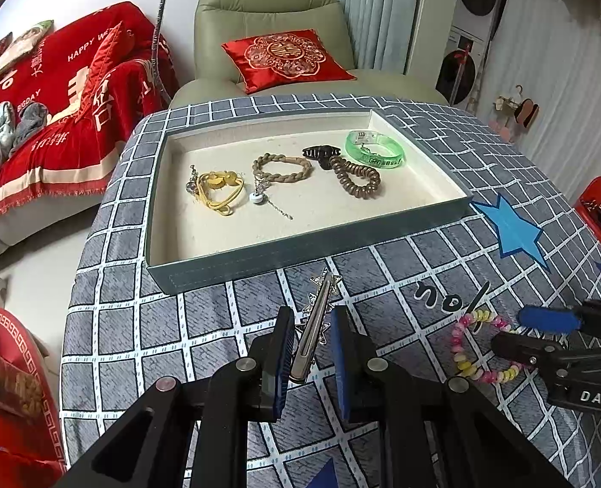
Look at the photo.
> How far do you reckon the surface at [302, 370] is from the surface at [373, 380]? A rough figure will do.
My estimate is 5 cm.
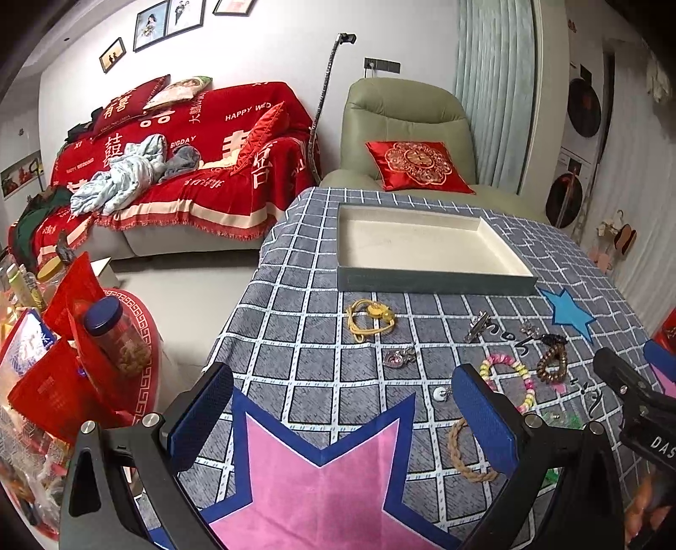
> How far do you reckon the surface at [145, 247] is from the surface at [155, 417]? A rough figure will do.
My estimate is 141 cm.
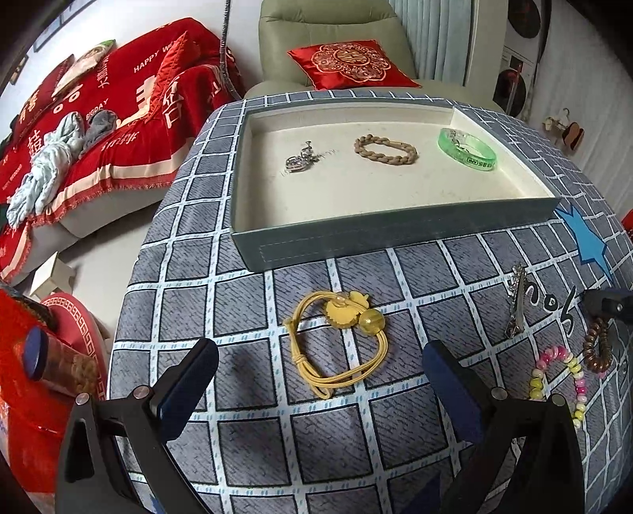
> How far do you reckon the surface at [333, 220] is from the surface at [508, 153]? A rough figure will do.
My estimate is 25 cm.
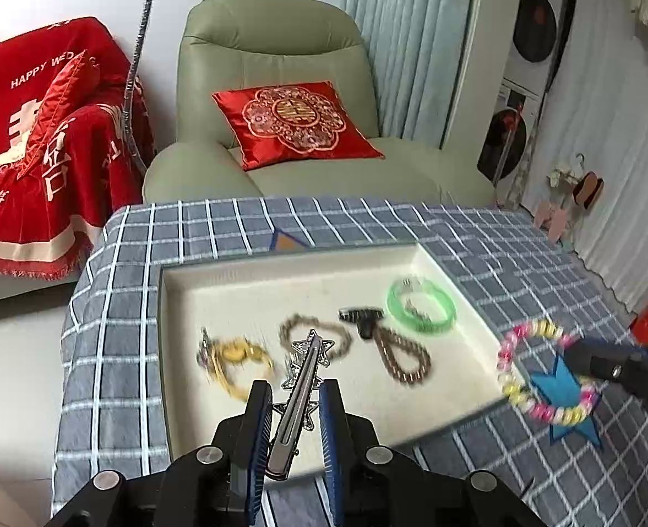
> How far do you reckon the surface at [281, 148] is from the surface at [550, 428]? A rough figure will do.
My estimate is 84 cm.
